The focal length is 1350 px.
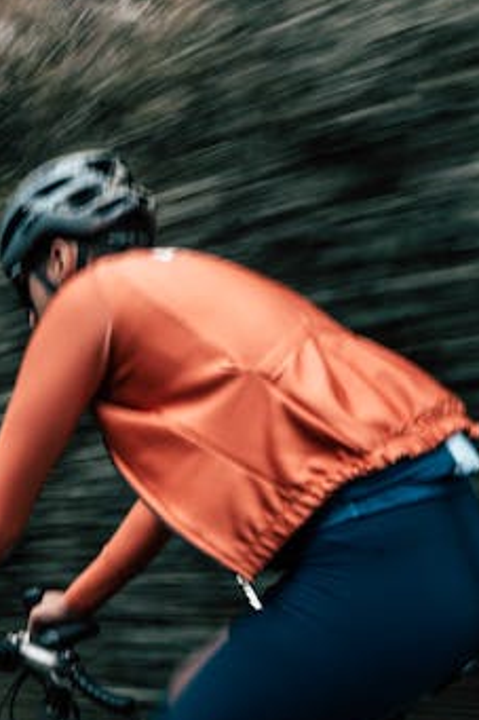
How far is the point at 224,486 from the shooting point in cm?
200

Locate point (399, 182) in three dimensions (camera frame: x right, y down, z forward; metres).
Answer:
(0.51, -0.57, 4.29)

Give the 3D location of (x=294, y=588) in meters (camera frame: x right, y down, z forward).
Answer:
(0.08, 0.34, 2.00)

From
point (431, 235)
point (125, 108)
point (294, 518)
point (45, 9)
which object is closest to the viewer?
point (294, 518)

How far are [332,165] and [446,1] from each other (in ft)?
2.23

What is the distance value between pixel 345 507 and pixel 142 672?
2374 mm

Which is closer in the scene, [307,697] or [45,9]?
[307,697]

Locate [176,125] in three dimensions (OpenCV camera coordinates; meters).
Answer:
(-0.25, -0.94, 5.42)

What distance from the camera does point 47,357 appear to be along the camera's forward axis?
201 centimetres

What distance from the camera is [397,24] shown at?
4642 mm

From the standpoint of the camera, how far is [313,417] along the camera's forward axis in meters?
1.97

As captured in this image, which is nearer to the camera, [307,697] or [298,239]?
[307,697]

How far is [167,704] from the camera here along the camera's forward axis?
2.11 m

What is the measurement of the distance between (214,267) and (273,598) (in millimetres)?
528

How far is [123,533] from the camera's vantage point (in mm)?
2543

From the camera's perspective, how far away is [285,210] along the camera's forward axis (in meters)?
4.58

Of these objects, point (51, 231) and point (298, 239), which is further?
point (298, 239)

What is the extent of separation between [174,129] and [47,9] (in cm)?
379

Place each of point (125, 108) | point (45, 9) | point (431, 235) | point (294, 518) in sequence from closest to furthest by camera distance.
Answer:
point (294, 518)
point (431, 235)
point (125, 108)
point (45, 9)

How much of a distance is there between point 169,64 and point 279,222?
149 cm

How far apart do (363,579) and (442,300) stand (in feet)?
6.77

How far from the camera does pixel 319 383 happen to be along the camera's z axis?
2.00 m

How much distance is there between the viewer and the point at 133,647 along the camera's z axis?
421cm
